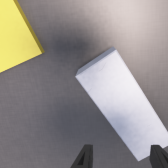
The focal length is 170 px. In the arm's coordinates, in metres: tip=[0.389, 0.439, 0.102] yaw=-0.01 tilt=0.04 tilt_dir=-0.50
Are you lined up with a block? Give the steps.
Block: pixel (123, 103)
Where the gripper would land: (111, 104)
Error right in the image ≈ 0.010 m
Error up in the image ≈ 0.000 m
Image right, in the arm's axes = (cos(yaw), sin(yaw)) = (cos(-0.01), sin(-0.01)) = (1.000, -0.010)
Image up, in the arm's axes = (-sin(yaw), cos(yaw)) = (0.010, 1.000)
Move = error right × image right + error up × image up = 0.010 × (1.000, -0.010) + 0.000 × (0.010, 1.000) = (0.010, 0.000) m
Goal = tip + move = (0.389, 0.439) + (0.010, 0.000) = (0.399, 0.439) m
Length of the move = √(0.010² + 0.000²) = 0.010 m
Lined up (within 0.02 m)? 0.010 < 0.02, so yes
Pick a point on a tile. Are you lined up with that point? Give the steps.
Tile: pixel (10, 36)
Where the gripper would land: (111, 104)
Error right in the image ≈ -0.087 m
Error up in the image ≈ 0.056 m
Image right, in the arm's axes = (cos(yaw), sin(yaw)) = (cos(-0.01), sin(-0.01)) = (1.000, -0.010)
Image up, in the arm's axes = (-sin(yaw), cos(yaw)) = (0.010, 1.000)
Move = error right × image right + error up × image up = -0.087 × (1.000, -0.010) + 0.056 × (0.010, 1.000) = (-0.086, 0.057) m
Goal = tip + move = (0.389, 0.439) + (-0.086, 0.057) = (0.303, 0.496) m
Length of the move = √((-0.086)² + 0.057²) = 0.103 m
Lined up (within 0.02 m)? 0.103 ≥ 0.02, so no
